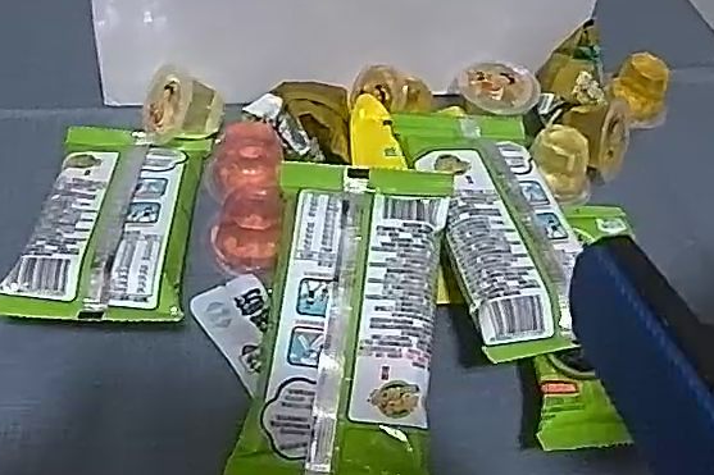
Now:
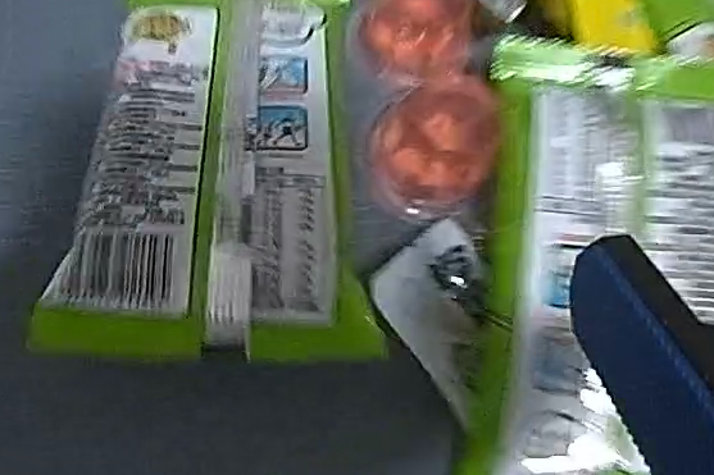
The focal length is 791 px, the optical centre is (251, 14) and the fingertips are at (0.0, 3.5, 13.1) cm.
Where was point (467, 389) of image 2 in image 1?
[252, 370]
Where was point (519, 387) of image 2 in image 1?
[278, 363]
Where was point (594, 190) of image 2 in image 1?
[331, 247]
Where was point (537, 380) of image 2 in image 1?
[290, 358]
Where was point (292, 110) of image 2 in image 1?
[152, 204]
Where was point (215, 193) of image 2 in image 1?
[97, 244]
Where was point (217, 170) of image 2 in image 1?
[100, 232]
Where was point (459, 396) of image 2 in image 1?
[246, 373]
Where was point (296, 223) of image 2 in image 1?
[140, 257]
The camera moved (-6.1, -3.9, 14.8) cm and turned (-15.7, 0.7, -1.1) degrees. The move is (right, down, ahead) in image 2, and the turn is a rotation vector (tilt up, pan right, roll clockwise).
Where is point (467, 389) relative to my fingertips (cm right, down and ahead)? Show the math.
Match in image 1: (252, 370)
Lens distortion: noticeable, but triangulation still works here
Corrected for the turn = (252, 370) rotated by (15.7, -0.7, 1.1) degrees = (238, 133)
Parallax in y = 133 − 389 = -256 px
Pixels from centre = 133 − 14 = 119 px
Depth = (focal length × move down − pixels from centre × move ahead) ÷ parallax = (791 × (-3.9) − 119 × 14.8) ÷ (-256) = (-3084.9 − 1761.2) ÷ (-256) = -4846.1 ÷ (-256) = 18.9 cm
Right of the camera ≈ 5.8 cm
Down from the camera ≈ 10.0 cm
From the fingertips = (right, down, depth) − fingertips = (5.8, 10.0, 18.9) − (0.0, 3.5, 13.1) = (5.8, 6.5, 5.8) cm
Would closing now pinch that exact spot? no
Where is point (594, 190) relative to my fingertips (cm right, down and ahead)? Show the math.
Match in image 1: (331, 247)
Lens distortion: too large to triangulate
Estimated depth ≈ 19.2 cm
Right of the camera ≈ 9.1 cm
Down from the camera ≈ 4.7 cm
From the fingertips = (right, down, depth) − fingertips = (9.1, 4.7, 19.2) − (0.0, 3.5, 13.1) = (9.1, 1.2, 6.1) cm
Would closing now pinch that exact spot? no
